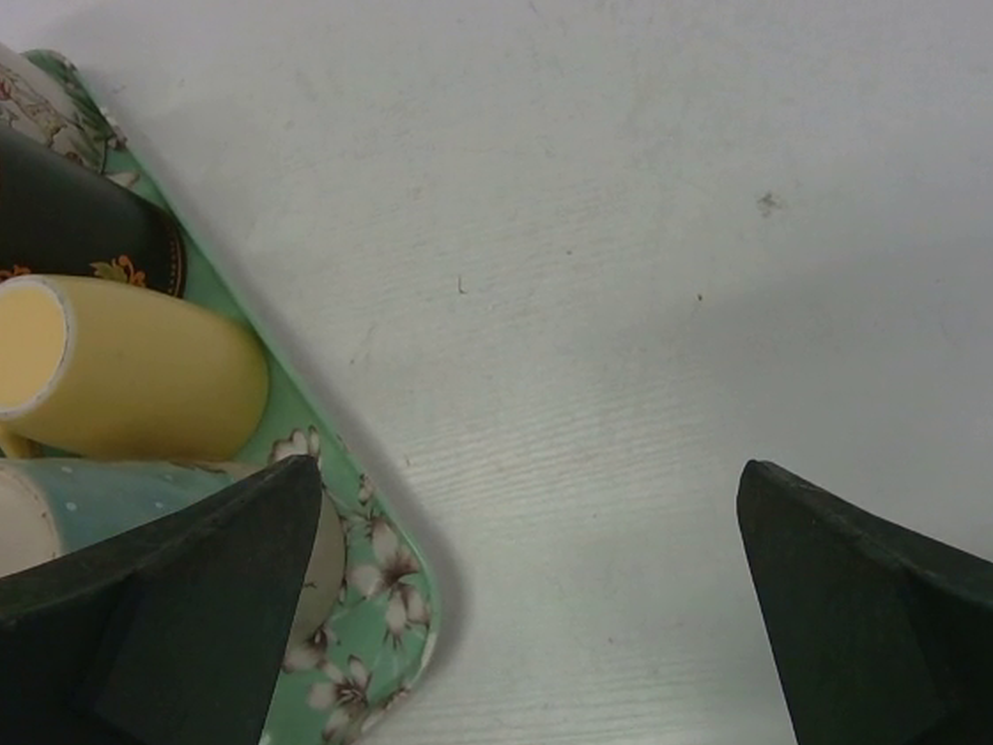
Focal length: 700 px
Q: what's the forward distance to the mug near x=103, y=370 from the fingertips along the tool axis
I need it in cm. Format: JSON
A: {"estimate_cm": 9.3}
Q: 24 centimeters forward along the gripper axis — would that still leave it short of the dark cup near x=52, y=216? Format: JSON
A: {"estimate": false}
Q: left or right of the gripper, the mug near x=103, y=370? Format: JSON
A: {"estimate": "left"}
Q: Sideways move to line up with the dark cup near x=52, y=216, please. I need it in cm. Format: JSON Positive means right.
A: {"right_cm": -21.0}
